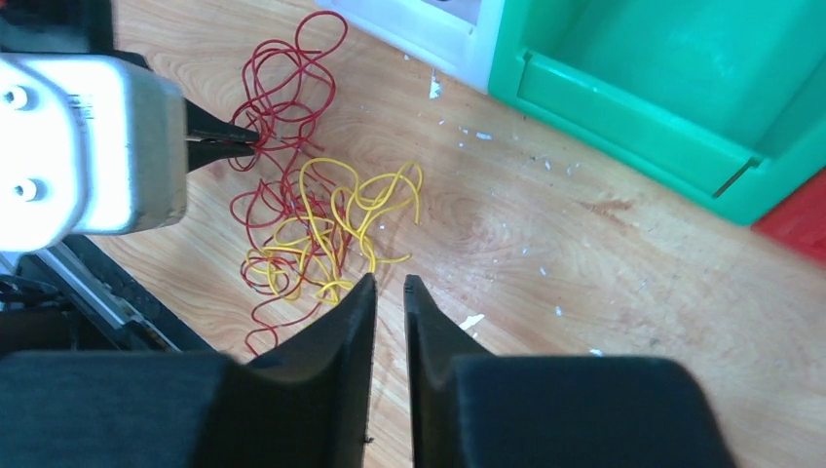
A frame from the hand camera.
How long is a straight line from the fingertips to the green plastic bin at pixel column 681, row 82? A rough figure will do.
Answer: Something like 6 in.
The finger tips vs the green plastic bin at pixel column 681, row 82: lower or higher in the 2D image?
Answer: In the 2D image, the finger tips appear lower than the green plastic bin at pixel column 681, row 82.
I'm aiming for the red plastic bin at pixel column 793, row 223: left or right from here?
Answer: From what I can see, right.
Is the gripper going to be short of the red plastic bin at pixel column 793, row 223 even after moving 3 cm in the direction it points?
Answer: no
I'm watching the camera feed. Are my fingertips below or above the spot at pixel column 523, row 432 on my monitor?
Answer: The fingertips appear above the spot at pixel column 523, row 432 in the image.
